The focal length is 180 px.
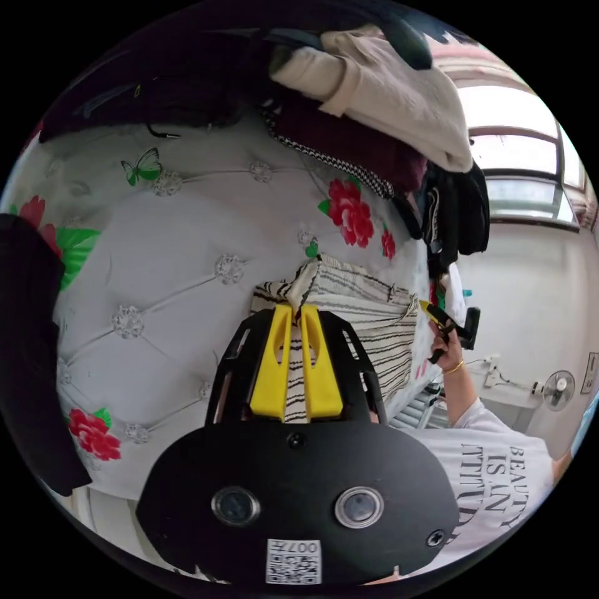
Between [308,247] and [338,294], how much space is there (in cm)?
8.5

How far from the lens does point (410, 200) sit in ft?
1.070

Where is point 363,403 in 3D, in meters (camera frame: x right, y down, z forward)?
(0.025, 0.040, 0.062)

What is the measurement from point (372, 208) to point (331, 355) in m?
0.363

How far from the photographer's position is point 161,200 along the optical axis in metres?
0.116

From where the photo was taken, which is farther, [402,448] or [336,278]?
[336,278]

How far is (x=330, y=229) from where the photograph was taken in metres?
0.254

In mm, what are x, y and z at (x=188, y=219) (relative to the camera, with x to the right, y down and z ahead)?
(-109, -81, 137)

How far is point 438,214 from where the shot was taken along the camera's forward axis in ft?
0.922

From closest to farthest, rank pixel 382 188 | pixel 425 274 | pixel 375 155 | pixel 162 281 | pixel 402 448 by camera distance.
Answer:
pixel 402 448 < pixel 162 281 < pixel 375 155 < pixel 382 188 < pixel 425 274

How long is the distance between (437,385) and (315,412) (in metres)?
1.910

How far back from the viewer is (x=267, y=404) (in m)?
0.061

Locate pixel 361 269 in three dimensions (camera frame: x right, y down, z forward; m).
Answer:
(0.107, -0.063, 0.299)

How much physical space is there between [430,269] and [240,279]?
2.684 feet

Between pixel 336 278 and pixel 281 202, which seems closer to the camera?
pixel 281 202

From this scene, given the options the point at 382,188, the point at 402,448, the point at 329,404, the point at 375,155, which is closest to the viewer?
the point at 402,448

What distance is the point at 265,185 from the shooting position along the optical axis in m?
0.182

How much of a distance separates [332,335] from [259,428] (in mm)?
61

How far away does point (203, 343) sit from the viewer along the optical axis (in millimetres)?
157

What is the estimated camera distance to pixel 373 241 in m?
0.332

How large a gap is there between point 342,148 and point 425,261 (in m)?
0.660

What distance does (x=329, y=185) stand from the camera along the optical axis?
9.74 inches

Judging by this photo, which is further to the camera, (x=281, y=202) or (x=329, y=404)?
(x=281, y=202)
